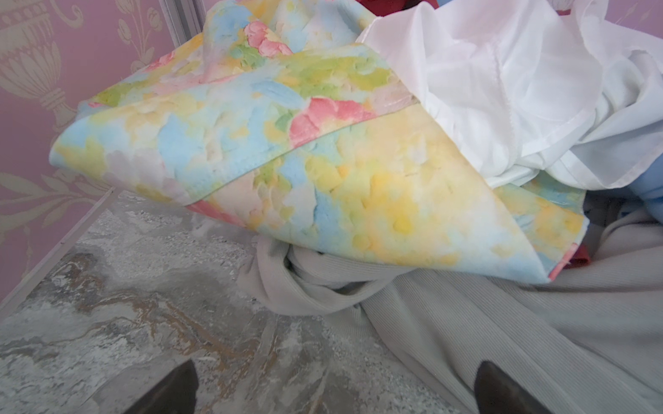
**Question:** Who's closer to the camera, pixel (205, 178) or pixel (531, 409)? Reply in plain English.
**Answer:** pixel (531, 409)

**Question:** Which is more close to camera, pixel (56, 69) or pixel (156, 122)? Reply in plain English.
**Answer:** Pixel (156, 122).

**Question:** So how far away from us is pixel (403, 57) in this picture? Reply in plain English.
**Answer:** Approximately 14.8 cm.

**Question:** From the camera, how far is pixel (544, 70)? Reply in plain English.
**Answer:** Roughly 16.6 cm from the viewpoint.

**Question:** What distance is pixel (405, 375) from the camera at? Reply in plain English.
**Answer:** Looks like 14.8 cm.

